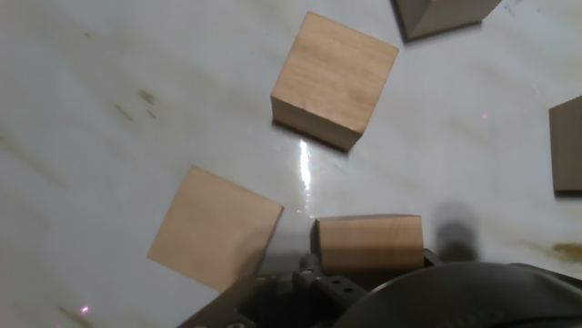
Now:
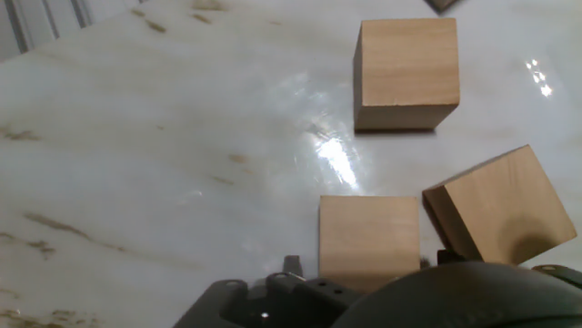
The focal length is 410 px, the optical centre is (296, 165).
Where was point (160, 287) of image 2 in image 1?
[18, 188]
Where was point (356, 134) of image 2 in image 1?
[274, 124]
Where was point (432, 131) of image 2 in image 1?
[346, 154]
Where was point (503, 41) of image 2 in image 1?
[452, 96]
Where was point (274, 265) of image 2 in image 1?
[135, 215]
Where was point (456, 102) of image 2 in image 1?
[360, 130]
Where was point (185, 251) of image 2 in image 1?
[56, 164]
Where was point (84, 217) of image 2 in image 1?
out of view
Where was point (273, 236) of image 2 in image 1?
[147, 187]
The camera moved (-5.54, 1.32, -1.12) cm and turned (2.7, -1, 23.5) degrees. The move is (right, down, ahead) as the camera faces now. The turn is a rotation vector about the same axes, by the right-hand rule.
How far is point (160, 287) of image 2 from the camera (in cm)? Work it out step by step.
Match in image 1: (18, 188)
Lens distortion: small
With the camera's turn undone = (18, 188) rotated by (-2.7, 1, -23.5) degrees = (61, 314)
Disparity in x = 61 − 160 = -99 px
Pixels from centre = 61 − 296 = -235 px
Depth = (focal length × move right − pixels from centre × move ahead) / disparity = (410 × (-5.54) − (-235) × (-1.12)) / (-99) = (-2271.4 − 263.2) / (-99) = -2534.6 / (-99) = 25.6 cm
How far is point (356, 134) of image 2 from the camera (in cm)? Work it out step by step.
Match in image 1: (274, 124)
Lens distortion: small
With the camera's turn undone = (274, 124) rotated by (-2.7, 1, -23.5) degrees = (270, 154)
Disparity in x = 270 − 356 = -86 px
Pixels from centre = 270 − 296 = -26 px
Depth = (focal length × move right − pixels from centre × move ahead) / disparity = (410 × (-5.54) − (-26) × (-1.12)) / (-86) = (-2271.4 − 29.12) / (-86) = -2300.52 / (-86) = 26.8 cm
